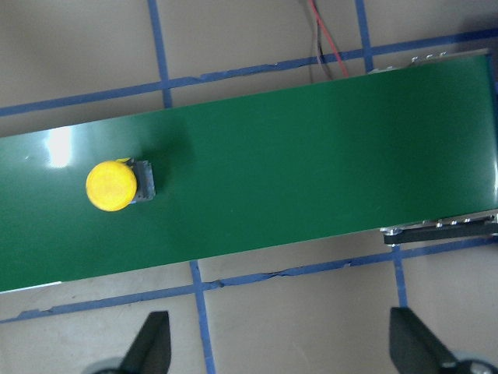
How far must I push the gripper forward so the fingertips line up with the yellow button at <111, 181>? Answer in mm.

around 151mm

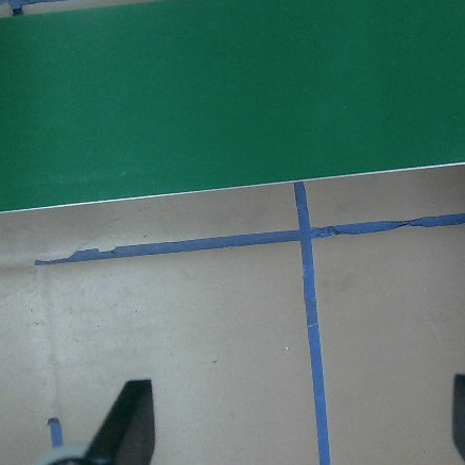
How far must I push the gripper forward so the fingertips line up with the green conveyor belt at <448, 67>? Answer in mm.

around 239mm

